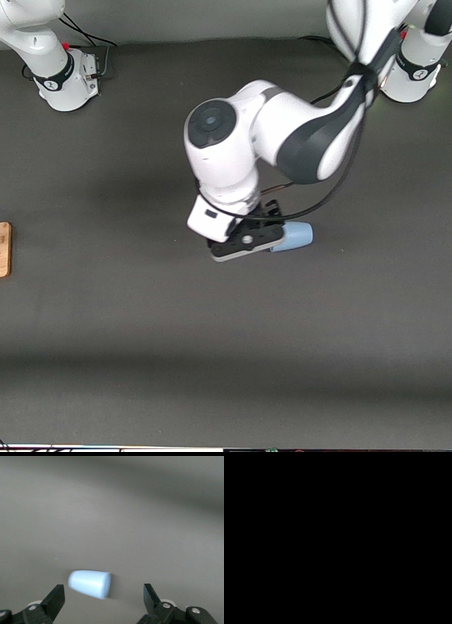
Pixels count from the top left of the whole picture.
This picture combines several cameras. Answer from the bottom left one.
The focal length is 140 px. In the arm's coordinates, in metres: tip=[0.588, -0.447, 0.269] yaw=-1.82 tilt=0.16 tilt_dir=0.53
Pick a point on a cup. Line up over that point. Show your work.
Cup: at (90, 583)
Going straight down, the gripper lands at: (119, 562)
Error right in the image ≈ -0.082 m
Error up in the image ≈ -0.055 m
Image right, in the arm's axes = (cos(yaw), sin(yaw)) = (cos(-1.82), sin(-1.82)) = (-0.247, -0.969)
Image up, in the arm's axes = (-sin(yaw), cos(yaw)) = (0.969, -0.247)
Move = error right * image right + error up * image up = -0.082 * (-0.247, -0.969) + (-0.055) * (0.969, -0.247) = (-0.033, 0.093) m
New position = tip + move = (0.588, -0.447) + (-0.033, 0.093) = (0.555, -0.354) m
Distance to move = sqrt((-0.033)^2 + 0.093^2) = 0.099 m
Lined up to begin with (within 0.02 m)? 0.099 >= 0.02, so no
